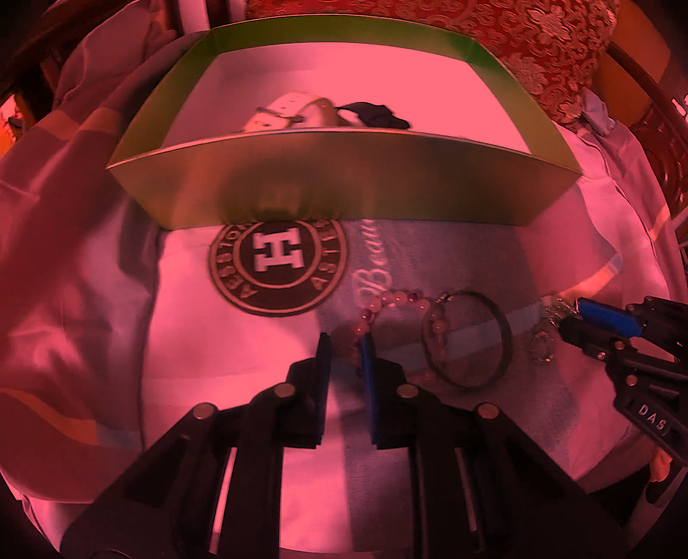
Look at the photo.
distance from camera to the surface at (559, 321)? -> I'd say 13.0 cm.
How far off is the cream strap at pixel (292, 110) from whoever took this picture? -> 11.6 cm or so.
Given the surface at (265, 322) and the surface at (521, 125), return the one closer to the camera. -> The surface at (265, 322) is nearer.
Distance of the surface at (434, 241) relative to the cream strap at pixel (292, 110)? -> About 11.5 cm, straight-line.
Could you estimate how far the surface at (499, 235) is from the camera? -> About 16.7 cm from the camera.
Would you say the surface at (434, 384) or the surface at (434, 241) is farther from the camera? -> The more distant is the surface at (434, 241).
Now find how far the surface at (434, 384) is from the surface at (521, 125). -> Best guess: 20.9 cm.
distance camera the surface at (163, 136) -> Estimated at 13.1 cm.
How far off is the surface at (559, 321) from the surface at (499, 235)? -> They're about 7.7 cm apart.
